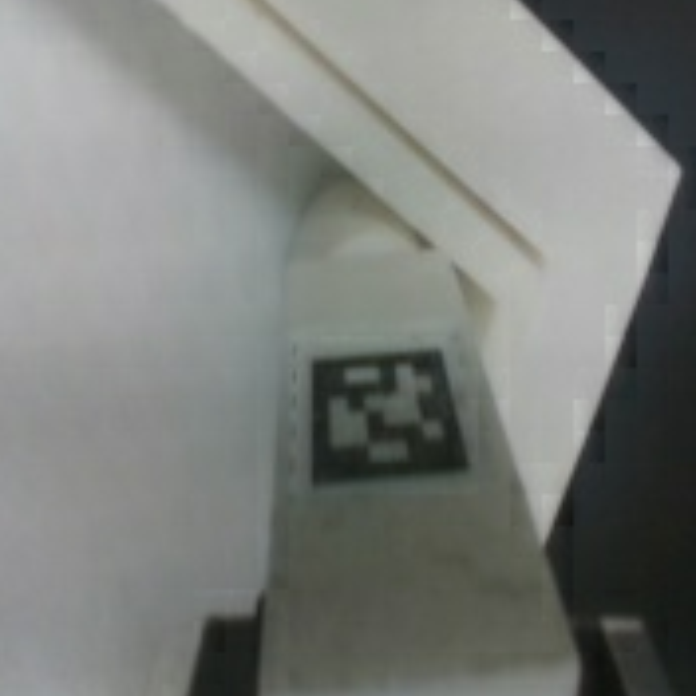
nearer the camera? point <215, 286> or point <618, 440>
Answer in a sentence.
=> Comparing point <215, 286> and point <618, 440>, the smaller distance from the camera belongs to point <215, 286>.
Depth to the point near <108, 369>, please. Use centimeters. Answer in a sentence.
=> Seen from the camera, the point near <108, 369> lies at a depth of 14.4 cm.
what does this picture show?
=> a blurry close-up of a pale tapered piece with a square black and white marker on it, next to a white angular object with a groove, with a pale surface on the left and a dark area on the right.
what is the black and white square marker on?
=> it's on the pale tapered piece that points up from the bottom of the picture.
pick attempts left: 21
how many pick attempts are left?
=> there are 21 pick attempts left.
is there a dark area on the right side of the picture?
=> yes, the right side has a dark area.
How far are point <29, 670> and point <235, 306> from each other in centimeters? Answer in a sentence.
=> Point <235, 306> lies at a distance from point <29, 670> of about 7.5 cm.
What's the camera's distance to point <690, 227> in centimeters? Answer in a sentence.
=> Looking through the camera, point <690, 227> is about 15.2 cm away.
